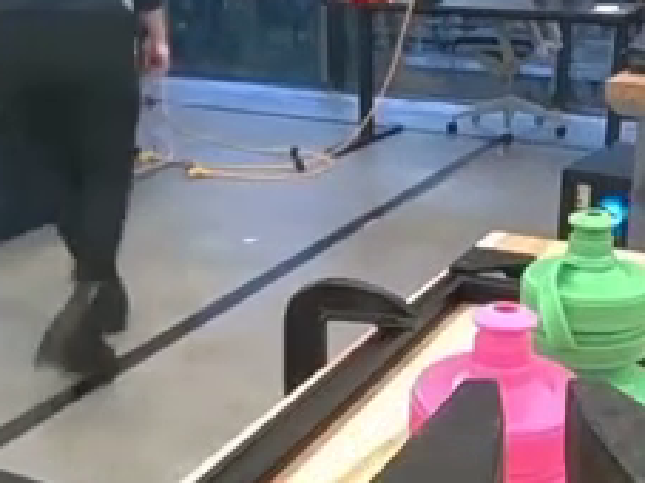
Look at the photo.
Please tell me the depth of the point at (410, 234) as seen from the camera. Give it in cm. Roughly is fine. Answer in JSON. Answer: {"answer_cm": 363}
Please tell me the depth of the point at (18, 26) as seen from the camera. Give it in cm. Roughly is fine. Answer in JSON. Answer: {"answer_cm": 226}
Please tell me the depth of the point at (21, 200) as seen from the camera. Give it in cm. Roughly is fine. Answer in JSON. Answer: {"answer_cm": 378}
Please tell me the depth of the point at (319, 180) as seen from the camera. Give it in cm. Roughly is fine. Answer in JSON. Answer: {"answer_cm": 440}
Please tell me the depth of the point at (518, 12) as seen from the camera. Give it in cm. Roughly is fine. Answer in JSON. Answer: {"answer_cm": 437}
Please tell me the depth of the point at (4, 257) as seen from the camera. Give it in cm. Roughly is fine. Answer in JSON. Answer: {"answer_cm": 356}
